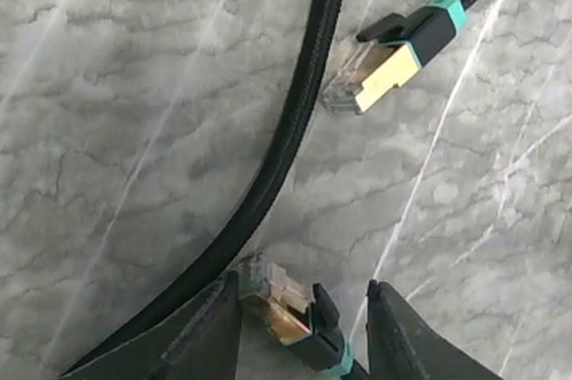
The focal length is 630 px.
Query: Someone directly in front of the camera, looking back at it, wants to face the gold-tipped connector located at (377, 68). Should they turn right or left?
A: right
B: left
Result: B: left
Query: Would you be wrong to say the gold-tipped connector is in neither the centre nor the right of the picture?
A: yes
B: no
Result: A: yes
